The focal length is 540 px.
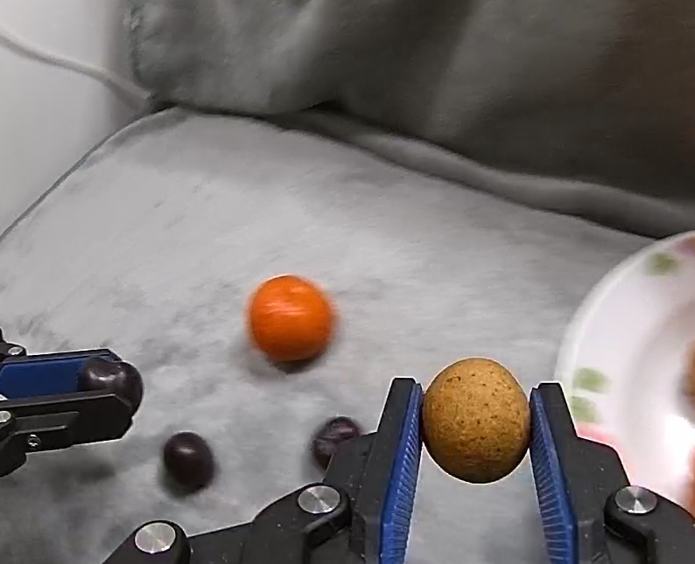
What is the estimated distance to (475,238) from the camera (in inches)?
10.80

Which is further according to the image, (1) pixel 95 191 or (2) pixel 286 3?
(1) pixel 95 191

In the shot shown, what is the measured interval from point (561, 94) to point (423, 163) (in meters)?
0.112

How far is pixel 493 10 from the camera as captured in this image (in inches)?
9.09

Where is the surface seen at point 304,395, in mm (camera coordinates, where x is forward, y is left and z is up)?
(238, 20, -50)

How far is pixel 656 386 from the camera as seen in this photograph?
0.604ft

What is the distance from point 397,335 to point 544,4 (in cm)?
16.5

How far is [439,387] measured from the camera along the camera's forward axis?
0.114m

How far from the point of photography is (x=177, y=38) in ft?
1.314

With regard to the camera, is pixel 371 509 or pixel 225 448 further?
pixel 225 448

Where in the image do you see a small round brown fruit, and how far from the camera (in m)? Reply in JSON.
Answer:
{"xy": [475, 431], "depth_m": 0.105}

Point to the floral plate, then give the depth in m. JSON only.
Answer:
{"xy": [628, 313], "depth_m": 0.193}

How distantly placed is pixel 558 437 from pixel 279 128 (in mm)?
349

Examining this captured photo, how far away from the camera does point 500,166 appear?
0.986 ft

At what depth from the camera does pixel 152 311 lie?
30.1 cm

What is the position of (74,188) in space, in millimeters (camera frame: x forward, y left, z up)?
(430, 246, 78)

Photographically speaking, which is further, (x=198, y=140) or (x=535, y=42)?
(x=198, y=140)

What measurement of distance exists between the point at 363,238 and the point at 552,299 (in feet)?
0.358

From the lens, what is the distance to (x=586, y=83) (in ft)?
0.704
